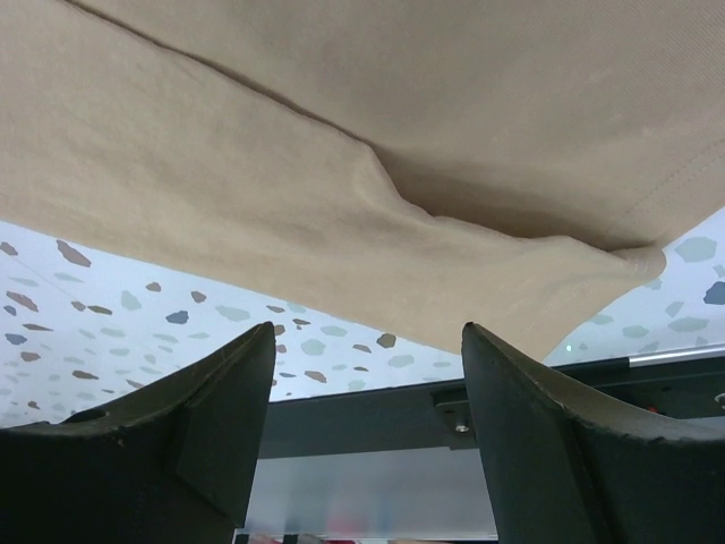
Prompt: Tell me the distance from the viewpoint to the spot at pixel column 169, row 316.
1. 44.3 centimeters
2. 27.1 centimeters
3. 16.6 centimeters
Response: 2. 27.1 centimeters

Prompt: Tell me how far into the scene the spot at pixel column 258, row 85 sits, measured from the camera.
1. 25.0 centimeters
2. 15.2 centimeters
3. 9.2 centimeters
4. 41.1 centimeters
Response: 2. 15.2 centimeters

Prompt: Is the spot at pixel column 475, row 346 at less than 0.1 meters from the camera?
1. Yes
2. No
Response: 2. No

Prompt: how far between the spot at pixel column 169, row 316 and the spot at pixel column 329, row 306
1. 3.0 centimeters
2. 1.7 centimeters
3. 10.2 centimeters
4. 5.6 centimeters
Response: 3. 10.2 centimeters

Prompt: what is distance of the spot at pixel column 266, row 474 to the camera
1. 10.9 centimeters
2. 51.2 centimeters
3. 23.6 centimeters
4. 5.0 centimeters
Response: 2. 51.2 centimeters

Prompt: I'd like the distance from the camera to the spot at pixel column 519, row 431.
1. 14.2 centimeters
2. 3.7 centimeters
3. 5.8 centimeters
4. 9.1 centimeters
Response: 4. 9.1 centimeters

